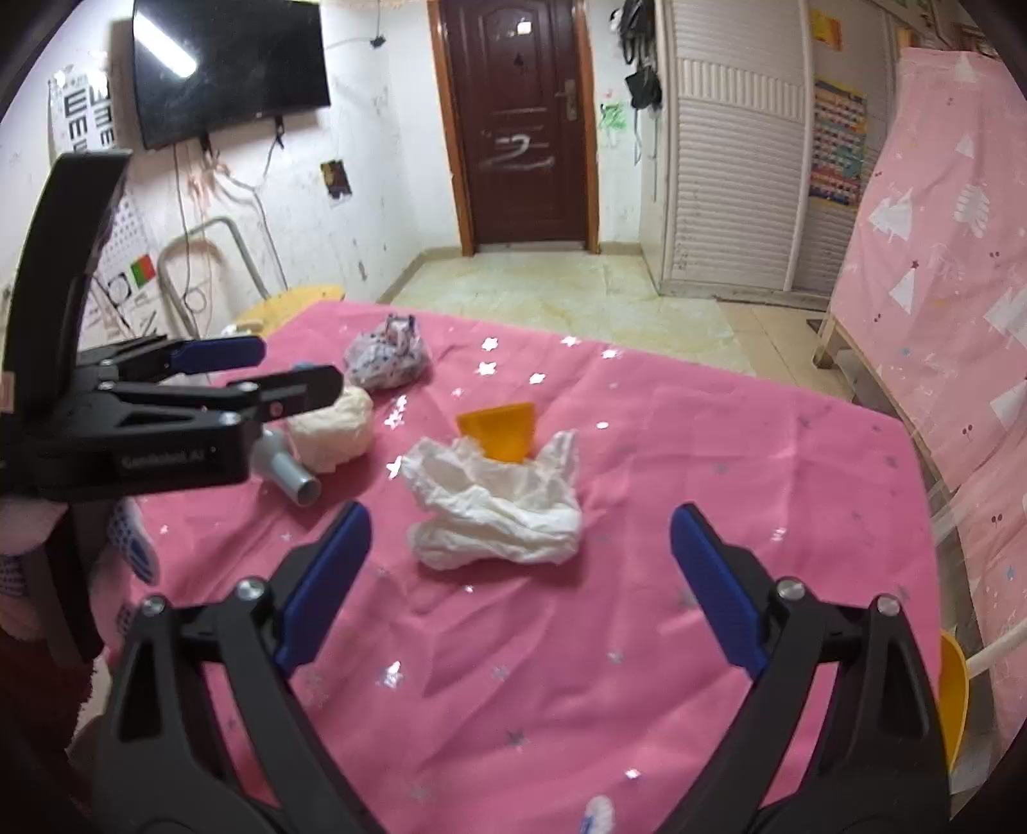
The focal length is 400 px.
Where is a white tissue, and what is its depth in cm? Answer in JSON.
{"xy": [518, 514], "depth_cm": 16.5}
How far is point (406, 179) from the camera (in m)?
2.136
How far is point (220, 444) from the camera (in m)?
0.088
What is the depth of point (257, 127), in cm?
87.3
